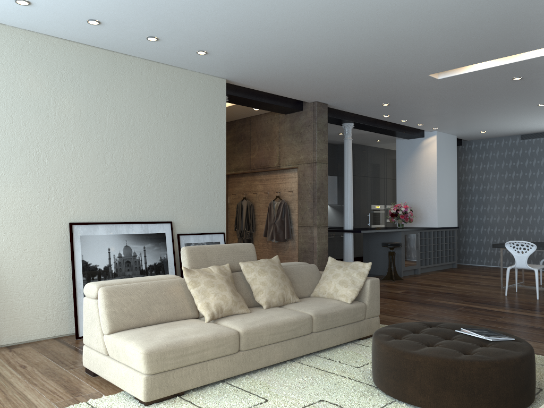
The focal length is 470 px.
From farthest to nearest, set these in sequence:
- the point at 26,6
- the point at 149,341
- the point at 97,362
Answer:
the point at 26,6 > the point at 97,362 > the point at 149,341

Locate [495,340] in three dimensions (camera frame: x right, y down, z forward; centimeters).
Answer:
(149, 91, 315)

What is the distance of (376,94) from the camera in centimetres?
698

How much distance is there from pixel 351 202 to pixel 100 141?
4941 mm

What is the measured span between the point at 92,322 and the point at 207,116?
3.22 meters

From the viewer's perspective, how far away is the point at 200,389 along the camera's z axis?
10.6 feet

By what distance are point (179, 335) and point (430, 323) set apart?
195 cm

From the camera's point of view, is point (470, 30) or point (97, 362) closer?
point (97, 362)

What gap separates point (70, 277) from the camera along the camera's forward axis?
4774mm

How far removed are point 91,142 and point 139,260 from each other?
4.48 feet

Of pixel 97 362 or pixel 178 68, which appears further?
pixel 178 68

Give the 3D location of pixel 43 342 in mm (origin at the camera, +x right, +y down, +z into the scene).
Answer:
(-2180, 1322, 4500)

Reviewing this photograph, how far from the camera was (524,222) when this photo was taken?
1046 centimetres

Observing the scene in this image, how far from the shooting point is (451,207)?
10474 mm

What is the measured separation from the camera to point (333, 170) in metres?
11.9

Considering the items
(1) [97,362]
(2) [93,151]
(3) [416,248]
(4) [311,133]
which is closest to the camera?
(1) [97,362]

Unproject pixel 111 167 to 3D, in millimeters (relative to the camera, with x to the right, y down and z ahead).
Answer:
(-1732, -393, 5094)

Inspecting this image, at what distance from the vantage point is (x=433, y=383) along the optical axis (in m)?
2.83

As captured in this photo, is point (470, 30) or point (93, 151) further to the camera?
point (93, 151)

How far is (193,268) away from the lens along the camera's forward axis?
3.99m

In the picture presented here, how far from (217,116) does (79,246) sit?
2.37 meters

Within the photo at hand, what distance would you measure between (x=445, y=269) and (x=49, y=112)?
8.73m

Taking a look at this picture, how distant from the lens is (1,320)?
14.2ft
